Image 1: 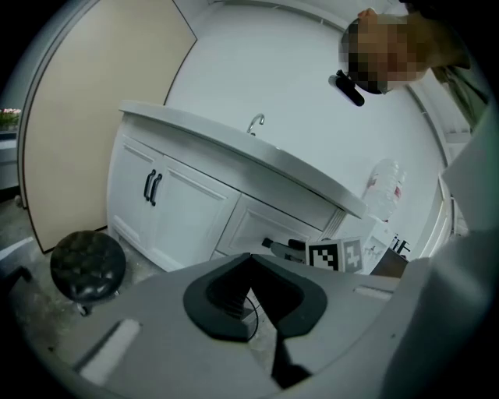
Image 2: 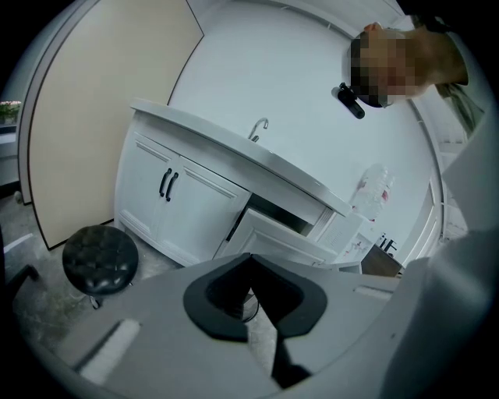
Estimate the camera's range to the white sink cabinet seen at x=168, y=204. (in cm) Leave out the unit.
42
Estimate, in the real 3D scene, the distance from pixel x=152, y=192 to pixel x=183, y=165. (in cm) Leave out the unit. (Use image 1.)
15
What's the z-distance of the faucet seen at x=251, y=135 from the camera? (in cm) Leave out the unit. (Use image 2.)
71
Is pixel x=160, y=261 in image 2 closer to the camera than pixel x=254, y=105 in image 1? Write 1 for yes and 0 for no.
1
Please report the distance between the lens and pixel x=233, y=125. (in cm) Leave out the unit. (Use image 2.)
75
